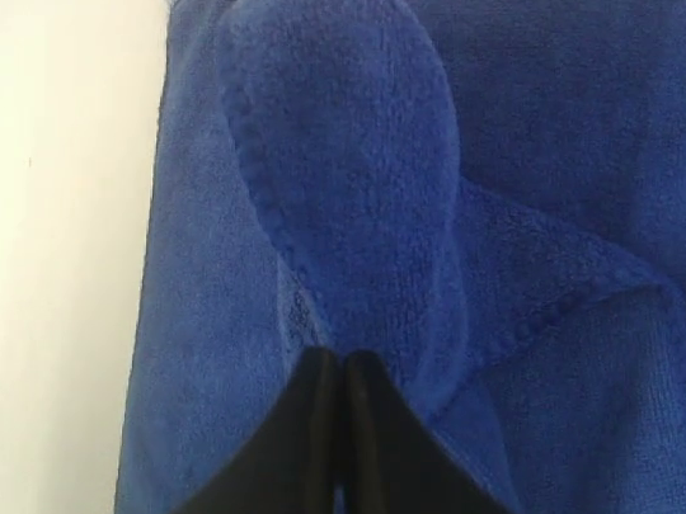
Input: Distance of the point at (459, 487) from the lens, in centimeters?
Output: 7.5 centimeters.
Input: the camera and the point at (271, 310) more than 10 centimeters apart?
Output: Yes.
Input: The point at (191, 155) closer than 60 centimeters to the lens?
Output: Yes.
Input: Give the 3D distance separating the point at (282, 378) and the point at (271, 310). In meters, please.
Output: 0.024 meters.
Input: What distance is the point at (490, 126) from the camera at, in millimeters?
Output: 169 millimeters.
